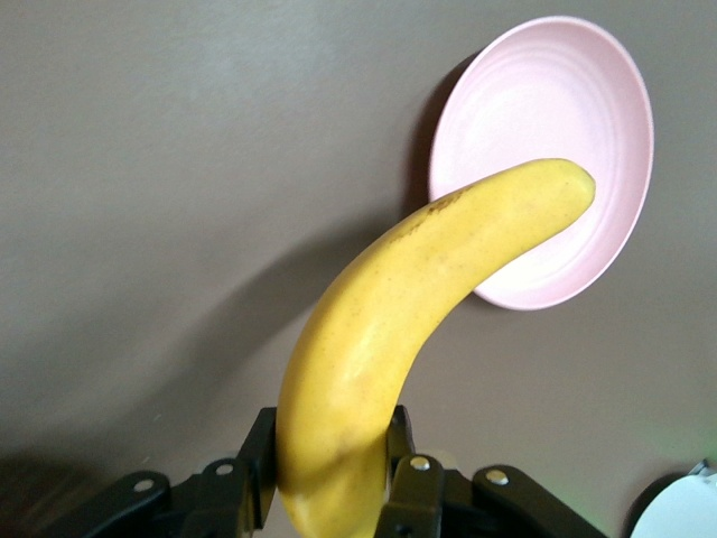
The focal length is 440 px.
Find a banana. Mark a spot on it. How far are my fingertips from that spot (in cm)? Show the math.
Where the fingertips would meet: at (332, 428), depth ≈ 16.4 cm
Banana: at (366, 330), depth ≈ 13.1 cm
Forward = object depth - fingertip depth = 13.1 - 16.4 = -3.3 cm
Right of the fingertips ≈ 1.3 cm
Down from the fingertips ≈ -4.2 cm
Total distance = sqrt(forward^2 + right^2 + down^2) = sqrt((-3.3)^2 + 1.3^2 + (-4.2)^2) = 5.5 cm
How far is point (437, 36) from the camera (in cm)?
26.9
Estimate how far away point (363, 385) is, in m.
0.129
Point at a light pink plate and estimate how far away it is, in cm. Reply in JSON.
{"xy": [553, 90], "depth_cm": 30.1}
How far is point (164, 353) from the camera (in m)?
0.252
